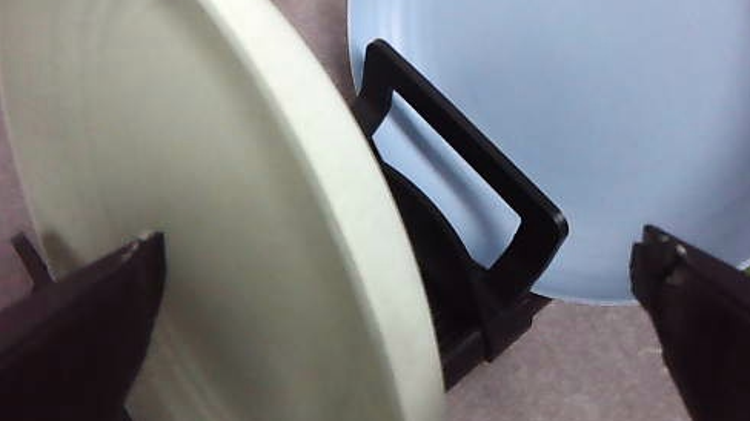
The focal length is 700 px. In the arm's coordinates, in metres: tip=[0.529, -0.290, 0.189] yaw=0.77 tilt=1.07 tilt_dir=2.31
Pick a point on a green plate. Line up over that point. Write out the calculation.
Green plate: at (209, 188)
Going straight down, the gripper lands at: (402, 252)
Gap right in the picture ≈ -0.049 m
Gap up in the picture ≈ 0.037 m
Picture right, in the arm's axes = (cos(yaw), sin(yaw)) = (cos(0.77), sin(0.77)) = (0.718, 0.696)
Picture up, in the arm's axes = (-sin(yaw), cos(yaw)) = (-0.696, 0.718)
Move = gap right × picture right + gap up × picture up = -0.049 × (0.718, 0.696) + 0.037 × (-0.696, 0.718) = (-0.061, -0.008) m
New position = tip + move = (0.529, -0.290) + (-0.061, -0.008) = (0.468, -0.298) m
Distance to move = √((-0.061)² + (-0.008)²) = 0.062 m
Already lined up (within 0.02 m)? 0.062 ≥ 0.02, so no
